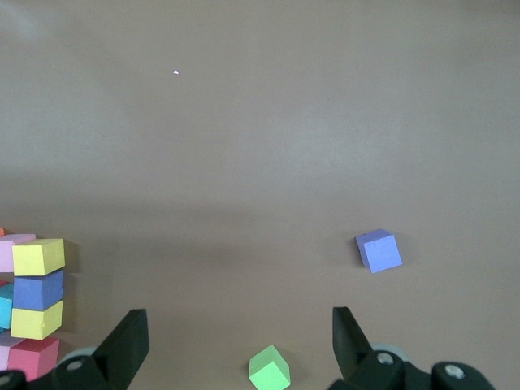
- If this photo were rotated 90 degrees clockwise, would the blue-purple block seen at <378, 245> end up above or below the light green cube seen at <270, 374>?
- Below
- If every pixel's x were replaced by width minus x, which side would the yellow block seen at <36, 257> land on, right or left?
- Right
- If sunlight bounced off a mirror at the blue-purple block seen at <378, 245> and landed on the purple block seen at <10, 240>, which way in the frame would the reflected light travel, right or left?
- Left
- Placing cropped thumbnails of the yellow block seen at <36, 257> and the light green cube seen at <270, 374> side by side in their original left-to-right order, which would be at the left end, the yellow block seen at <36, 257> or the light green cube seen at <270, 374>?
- The yellow block
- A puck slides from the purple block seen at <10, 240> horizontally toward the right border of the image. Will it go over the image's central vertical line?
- Yes
